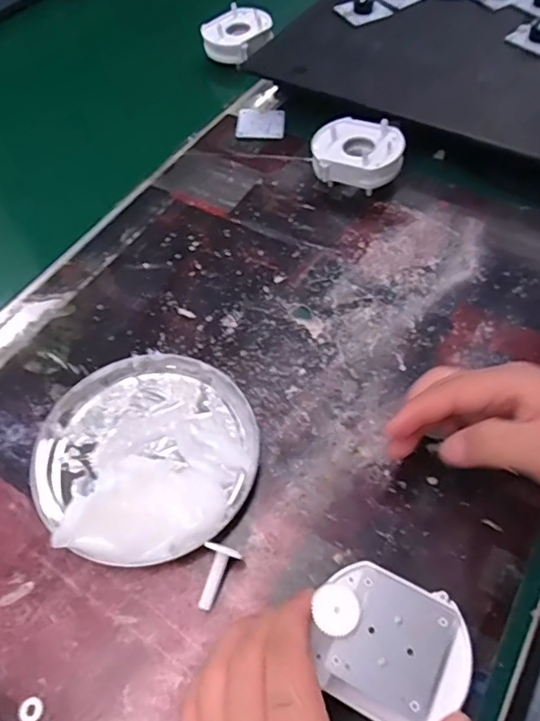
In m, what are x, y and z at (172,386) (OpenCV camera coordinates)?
(-0.064, 0.017, 0.353)

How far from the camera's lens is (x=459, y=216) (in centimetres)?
42.8

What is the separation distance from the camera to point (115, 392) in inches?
13.92

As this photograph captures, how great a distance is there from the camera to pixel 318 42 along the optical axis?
51.8 centimetres

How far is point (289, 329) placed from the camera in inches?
14.81

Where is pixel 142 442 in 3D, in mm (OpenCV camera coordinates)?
(-77, 50, 330)

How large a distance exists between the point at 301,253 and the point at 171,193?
5.14 inches

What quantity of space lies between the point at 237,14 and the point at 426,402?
0.499 metres

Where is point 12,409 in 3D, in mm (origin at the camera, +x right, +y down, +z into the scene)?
(-166, 31, 351)

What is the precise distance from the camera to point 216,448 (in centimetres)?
32.5

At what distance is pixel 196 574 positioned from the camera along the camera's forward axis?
0.949 ft

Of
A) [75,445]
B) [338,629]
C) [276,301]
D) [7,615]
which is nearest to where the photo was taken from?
[338,629]

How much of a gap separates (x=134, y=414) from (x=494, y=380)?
212 mm

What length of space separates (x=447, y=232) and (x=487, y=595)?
10.37 inches

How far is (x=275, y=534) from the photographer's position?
0.300 m

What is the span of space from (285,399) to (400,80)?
30.9 cm

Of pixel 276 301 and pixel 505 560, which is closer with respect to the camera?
pixel 505 560

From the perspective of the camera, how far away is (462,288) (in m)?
0.388

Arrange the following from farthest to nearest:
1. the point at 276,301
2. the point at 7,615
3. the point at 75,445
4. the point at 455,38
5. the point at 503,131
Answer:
the point at 455,38
the point at 503,131
the point at 276,301
the point at 75,445
the point at 7,615

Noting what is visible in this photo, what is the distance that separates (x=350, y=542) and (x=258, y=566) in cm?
5.1

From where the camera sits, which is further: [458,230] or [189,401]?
[458,230]

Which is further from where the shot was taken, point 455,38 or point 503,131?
point 455,38

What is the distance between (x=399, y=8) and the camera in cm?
55.4
